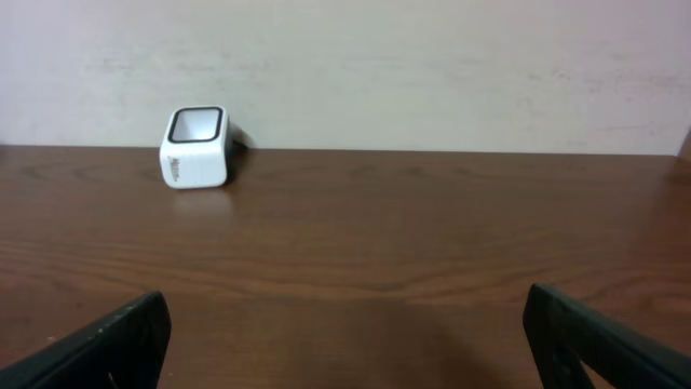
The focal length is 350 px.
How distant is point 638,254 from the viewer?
0.366 meters

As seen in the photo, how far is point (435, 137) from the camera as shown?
590 millimetres

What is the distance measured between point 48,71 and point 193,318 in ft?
1.825

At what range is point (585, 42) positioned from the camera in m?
0.503

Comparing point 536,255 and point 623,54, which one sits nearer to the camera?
point 536,255

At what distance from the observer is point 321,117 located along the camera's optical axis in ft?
1.924

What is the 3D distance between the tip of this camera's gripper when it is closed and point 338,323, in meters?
0.215

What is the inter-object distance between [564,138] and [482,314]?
418 mm

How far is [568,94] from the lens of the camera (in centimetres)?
54.1

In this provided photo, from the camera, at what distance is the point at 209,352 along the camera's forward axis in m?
0.273

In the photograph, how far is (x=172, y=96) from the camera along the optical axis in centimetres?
58.7

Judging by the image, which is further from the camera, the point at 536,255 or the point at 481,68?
the point at 481,68

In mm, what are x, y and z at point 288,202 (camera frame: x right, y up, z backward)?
(-71, -13, -466)

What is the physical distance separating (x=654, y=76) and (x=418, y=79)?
35.0cm

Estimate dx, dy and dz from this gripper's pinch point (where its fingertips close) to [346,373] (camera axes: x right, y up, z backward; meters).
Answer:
(0.003, -0.098, -0.162)

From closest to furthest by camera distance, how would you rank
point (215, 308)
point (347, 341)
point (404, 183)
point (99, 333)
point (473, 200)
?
1. point (99, 333)
2. point (347, 341)
3. point (215, 308)
4. point (473, 200)
5. point (404, 183)

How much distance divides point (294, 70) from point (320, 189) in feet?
0.665

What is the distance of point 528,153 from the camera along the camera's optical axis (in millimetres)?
592

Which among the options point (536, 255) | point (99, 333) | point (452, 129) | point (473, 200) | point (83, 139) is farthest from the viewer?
point (83, 139)

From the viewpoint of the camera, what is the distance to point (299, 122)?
59.3cm

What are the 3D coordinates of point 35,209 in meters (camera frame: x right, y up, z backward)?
(-0.407, -0.021, -0.459)

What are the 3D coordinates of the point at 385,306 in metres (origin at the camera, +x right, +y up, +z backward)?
(0.039, -0.101, -0.311)

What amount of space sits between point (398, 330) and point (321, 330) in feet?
0.211

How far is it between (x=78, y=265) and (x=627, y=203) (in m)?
0.658

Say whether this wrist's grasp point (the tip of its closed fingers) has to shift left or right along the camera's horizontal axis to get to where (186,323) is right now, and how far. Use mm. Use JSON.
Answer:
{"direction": "left", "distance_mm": 133}

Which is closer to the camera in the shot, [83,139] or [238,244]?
[238,244]

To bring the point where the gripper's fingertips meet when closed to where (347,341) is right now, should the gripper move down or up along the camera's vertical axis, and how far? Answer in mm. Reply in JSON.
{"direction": "down", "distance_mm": 84}
